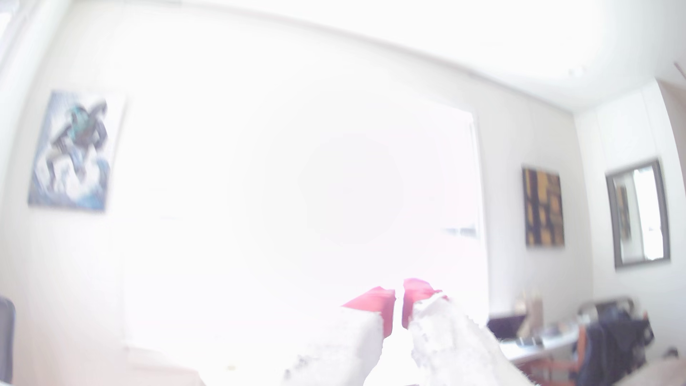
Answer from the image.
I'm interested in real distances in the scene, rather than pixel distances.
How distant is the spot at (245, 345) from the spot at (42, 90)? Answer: 104.0 centimetres.
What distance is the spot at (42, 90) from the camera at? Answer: 98.9 centimetres.
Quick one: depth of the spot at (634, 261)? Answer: 166.9 centimetres.
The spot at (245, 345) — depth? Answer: 112.3 centimetres.
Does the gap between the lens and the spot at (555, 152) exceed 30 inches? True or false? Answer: True.
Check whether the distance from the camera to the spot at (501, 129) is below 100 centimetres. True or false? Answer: False.
